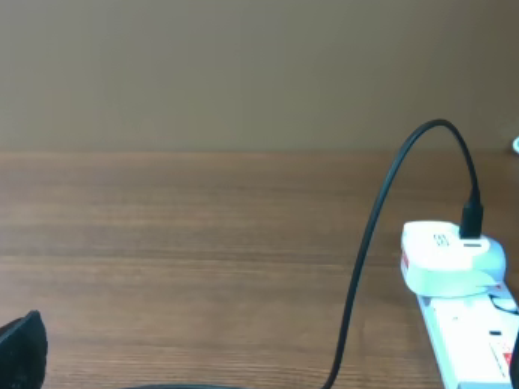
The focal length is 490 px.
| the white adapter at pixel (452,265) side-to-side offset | 5 inches to the right |
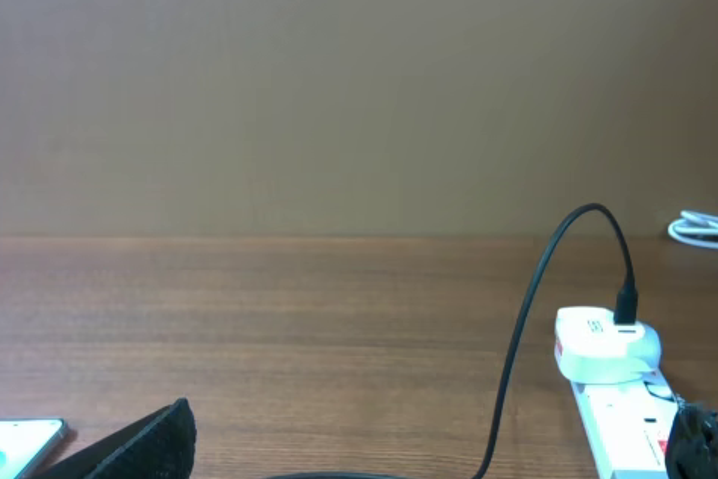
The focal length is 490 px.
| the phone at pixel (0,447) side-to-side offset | 11 inches to the left |
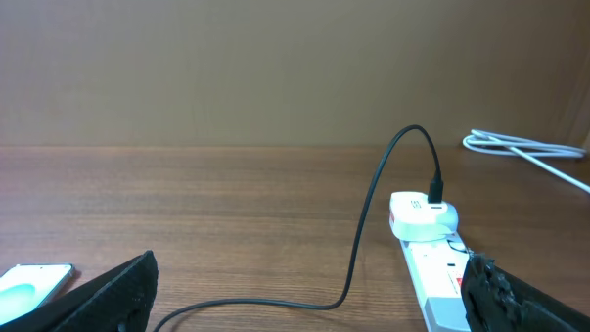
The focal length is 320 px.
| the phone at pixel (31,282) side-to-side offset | 11 inches to the left |
